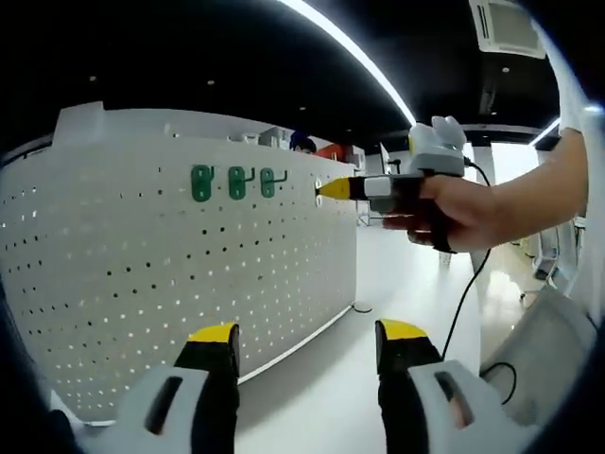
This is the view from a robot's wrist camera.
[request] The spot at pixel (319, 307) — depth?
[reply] About 40.2 centimeters
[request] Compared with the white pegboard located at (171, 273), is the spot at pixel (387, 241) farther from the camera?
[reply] Yes
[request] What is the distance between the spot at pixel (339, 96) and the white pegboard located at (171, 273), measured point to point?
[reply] About 350.9 centimeters
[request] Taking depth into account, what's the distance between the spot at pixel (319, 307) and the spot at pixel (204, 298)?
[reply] About 25.2 centimeters
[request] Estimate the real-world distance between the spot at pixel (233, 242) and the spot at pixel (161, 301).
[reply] About 12.4 centimeters
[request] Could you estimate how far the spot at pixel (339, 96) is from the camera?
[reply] About 274.6 centimeters
